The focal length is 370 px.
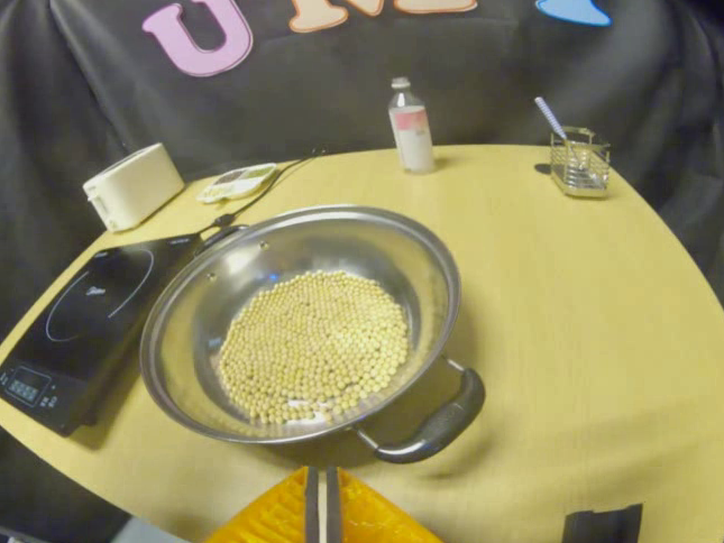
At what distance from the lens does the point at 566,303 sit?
31.9 centimetres

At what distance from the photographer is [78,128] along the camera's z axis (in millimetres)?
698

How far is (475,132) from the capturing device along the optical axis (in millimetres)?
708

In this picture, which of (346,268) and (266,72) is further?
(266,72)

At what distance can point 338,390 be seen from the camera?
0.885 ft

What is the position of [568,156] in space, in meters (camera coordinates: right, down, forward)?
(0.309, -0.206, 0.452)

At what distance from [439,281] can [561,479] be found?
0.198 meters

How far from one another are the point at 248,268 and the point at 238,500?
263 mm

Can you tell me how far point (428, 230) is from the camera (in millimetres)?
315

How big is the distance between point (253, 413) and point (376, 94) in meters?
0.716

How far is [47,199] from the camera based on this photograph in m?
0.659

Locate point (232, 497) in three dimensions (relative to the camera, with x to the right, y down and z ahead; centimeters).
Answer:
(-9.3, 18.6, 20.3)

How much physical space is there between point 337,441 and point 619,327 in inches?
11.30

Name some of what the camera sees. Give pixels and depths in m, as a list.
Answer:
- black induction cooktop [84,330]: 0.333 m
- wooden table [589,314]: 0.301 m
- steel pot [298,240]: 0.392 m

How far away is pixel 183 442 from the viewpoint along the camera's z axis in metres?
0.248

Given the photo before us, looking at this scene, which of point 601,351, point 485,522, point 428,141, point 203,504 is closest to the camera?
point 485,522

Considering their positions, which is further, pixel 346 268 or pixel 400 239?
pixel 346 268

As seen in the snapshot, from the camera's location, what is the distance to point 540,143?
0.684 m
